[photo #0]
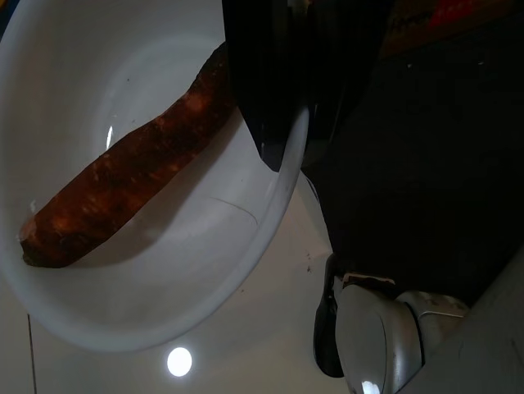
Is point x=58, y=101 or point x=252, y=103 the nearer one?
point x=252, y=103

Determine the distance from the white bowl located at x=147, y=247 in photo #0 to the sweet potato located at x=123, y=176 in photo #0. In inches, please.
1.2

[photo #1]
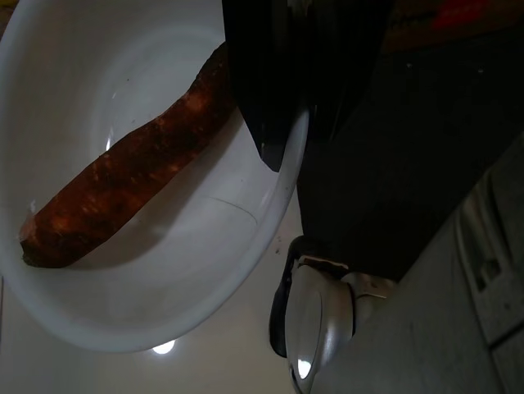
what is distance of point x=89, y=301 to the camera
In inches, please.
4.9

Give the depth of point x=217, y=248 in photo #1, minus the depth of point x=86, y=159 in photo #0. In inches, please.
-1.3

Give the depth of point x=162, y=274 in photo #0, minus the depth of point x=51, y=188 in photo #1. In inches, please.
-0.8

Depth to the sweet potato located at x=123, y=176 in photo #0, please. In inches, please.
5.2

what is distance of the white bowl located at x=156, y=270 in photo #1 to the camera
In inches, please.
5.3

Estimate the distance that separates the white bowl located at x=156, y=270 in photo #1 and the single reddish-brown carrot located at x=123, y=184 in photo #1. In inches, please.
1.5

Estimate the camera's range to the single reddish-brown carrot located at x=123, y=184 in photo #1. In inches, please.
5.2

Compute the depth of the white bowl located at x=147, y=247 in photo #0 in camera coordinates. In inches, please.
5.5

